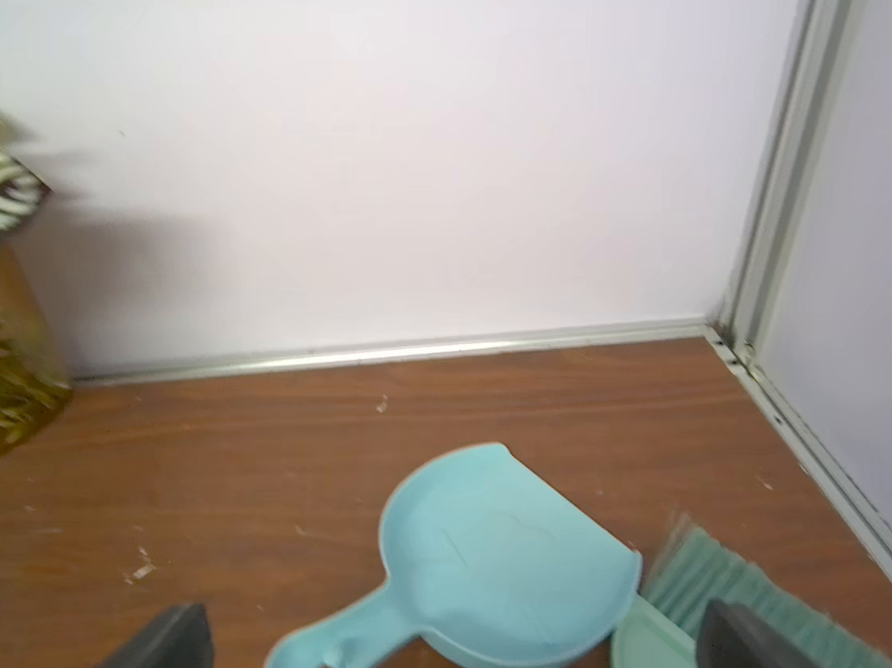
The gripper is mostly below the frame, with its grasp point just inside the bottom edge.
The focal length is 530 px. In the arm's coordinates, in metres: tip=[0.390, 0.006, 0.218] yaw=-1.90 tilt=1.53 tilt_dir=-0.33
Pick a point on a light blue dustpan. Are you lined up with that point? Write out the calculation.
Light blue dustpan: at (504, 563)
Going straight down, the gripper lands: below the image
Error right in the image ≈ 0.021 m
Error up in the image ≈ 0.158 m
Image right, in the arm's axes = (cos(yaw), sin(yaw)) = (cos(-1.90), sin(-1.90)) = (-0.323, -0.946)
Image up, in the arm's axes = (-sin(yaw), cos(yaw)) = (0.946, -0.323)
Move = error right × image right + error up × image up = 0.021 × (-0.323, -0.946) + 0.158 × (0.946, -0.323) = (0.143, -0.071) m
New position = tip + move = (0.390, 0.006) + (0.143, -0.071) = (0.533, -0.065) m
Length of the move = √(0.143² + (-0.071)²) = 0.160 m
Lined up (within 0.02 m)? 0.160 ≥ 0.02, so no
